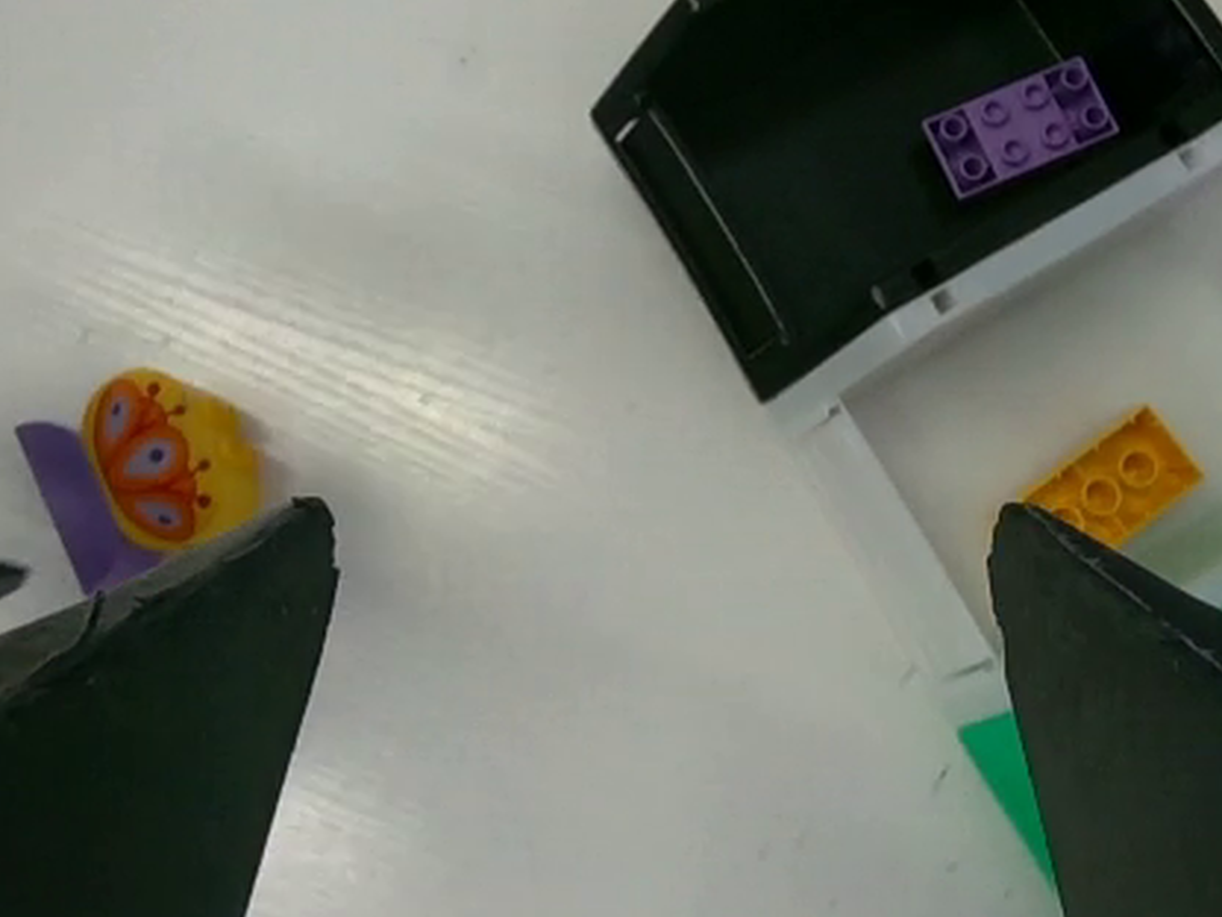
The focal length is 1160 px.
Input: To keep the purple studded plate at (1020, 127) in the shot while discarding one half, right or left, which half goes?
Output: left
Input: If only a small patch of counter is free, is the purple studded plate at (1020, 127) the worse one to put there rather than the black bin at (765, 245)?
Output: no
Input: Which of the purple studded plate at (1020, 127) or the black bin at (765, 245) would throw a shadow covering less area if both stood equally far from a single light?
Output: the purple studded plate
